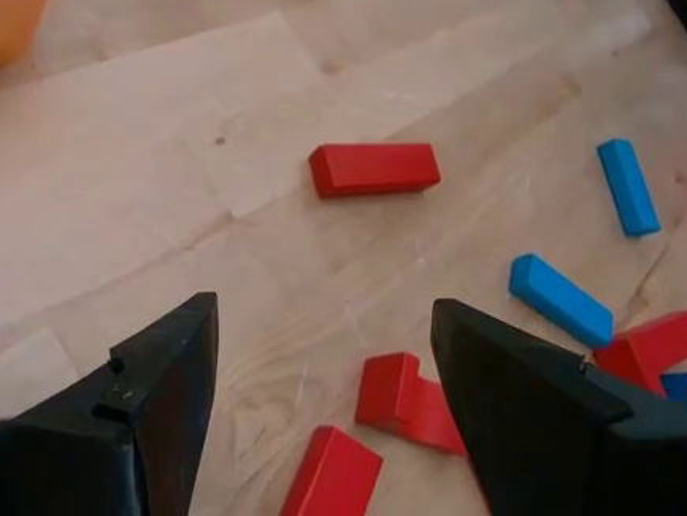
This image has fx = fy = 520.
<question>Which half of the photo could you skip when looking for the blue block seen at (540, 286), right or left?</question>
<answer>left</answer>
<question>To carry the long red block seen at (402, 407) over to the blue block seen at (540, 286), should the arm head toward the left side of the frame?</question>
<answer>no</answer>
